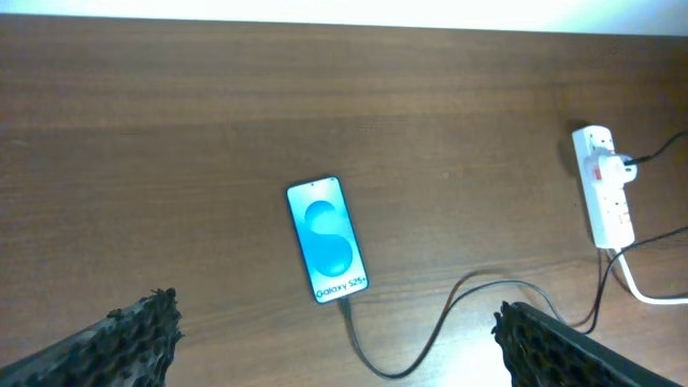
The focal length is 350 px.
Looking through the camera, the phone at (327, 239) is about 47 cm away.
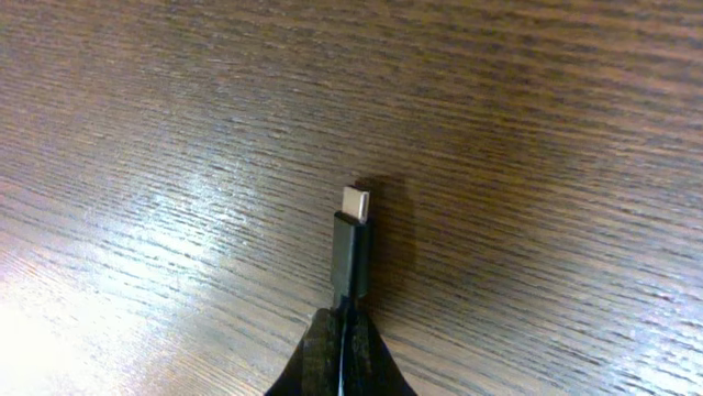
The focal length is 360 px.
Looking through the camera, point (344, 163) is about 9 cm away.
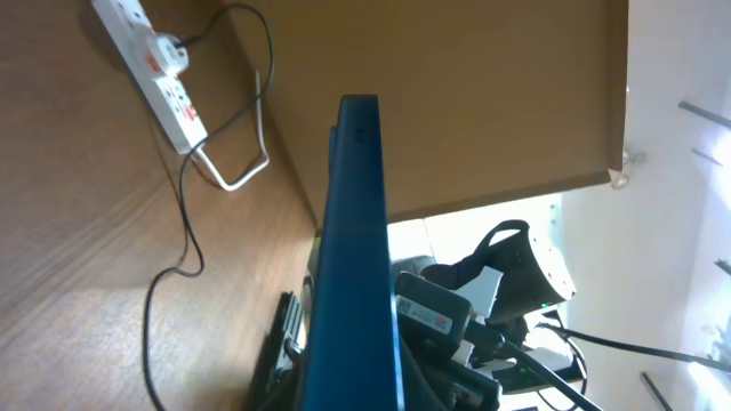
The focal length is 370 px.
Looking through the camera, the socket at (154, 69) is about 46 cm away.
